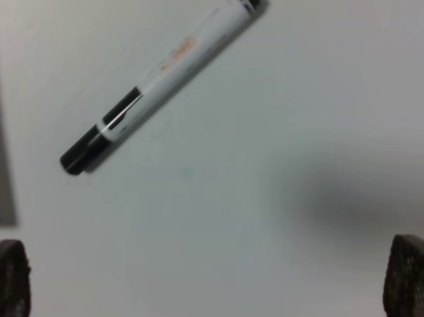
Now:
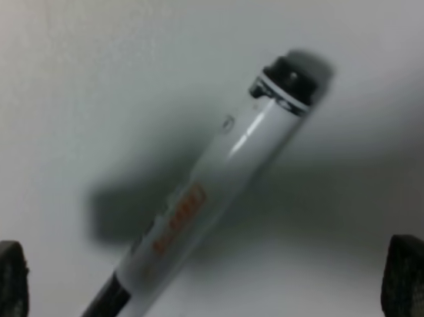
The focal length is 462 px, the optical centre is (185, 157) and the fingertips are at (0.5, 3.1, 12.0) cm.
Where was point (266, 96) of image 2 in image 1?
out of view
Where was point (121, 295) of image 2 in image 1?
[136, 94]
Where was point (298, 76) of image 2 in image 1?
out of view
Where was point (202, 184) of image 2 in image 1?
[195, 36]
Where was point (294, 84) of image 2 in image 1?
out of view
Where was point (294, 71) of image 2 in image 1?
out of view
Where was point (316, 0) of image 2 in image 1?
out of view
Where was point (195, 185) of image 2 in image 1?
[190, 37]
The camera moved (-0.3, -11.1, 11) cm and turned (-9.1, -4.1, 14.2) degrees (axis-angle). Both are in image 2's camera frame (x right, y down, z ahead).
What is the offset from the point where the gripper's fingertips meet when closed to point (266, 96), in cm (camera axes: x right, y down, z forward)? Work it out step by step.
Same point in image 1: out of view, so can't triangulate
Estimated depth: about 11.5 cm
Right of the camera = (x - centre x) * depth / focal length = (266 - 185) * 11.5 / 462 = 2.0 cm
Down from the camera = (y - centre y) * depth / focal length = (96 - 157) * 11.5 / 462 = -1.5 cm
Offset = (right, down, depth) - fingertips = (2.0, -1.5, 11.5) - (0.5, 3.1, 12.0) = (1.5, -4.6, -0.5) cm
Is that point where the fingertips would close? no
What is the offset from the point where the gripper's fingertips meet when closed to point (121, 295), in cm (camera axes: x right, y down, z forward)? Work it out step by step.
Same point in image 1: (136, 94)
Lens distortion: small
Without the rotation = (136, 94) rotated by (9.1, 4.1, -14.2) degrees = (144, 29)
Disparity in y = 29 - 295 = -266 px
Pixels from centre = 29 - 157 = -128 px
Depth = (focal length * move down - pixels from centre * move ahead) / disparity = (462 * (-11.1) - (-128) * 11) / (-266) = (-5128.2 - (-1408)) / (-266) = -3720.2 / (-266) = 14.0 cm
Right of the camera = (x - centre x) * depth / focal length = (121 - 185) * 14.0 / 462 = -1.9 cm
Down from the camera = (y - centre y) * depth / focal length = (295 - 157) * 14.0 / 462 = 4.2 cm
Offset = (right, down, depth) - fingertips = (-1.9, 4.2, 14.0) - (0.5, 3.1, 12.0) = (-2.4, 1.1, 2.0) cm
Is that point where the fingertips would close? maybe
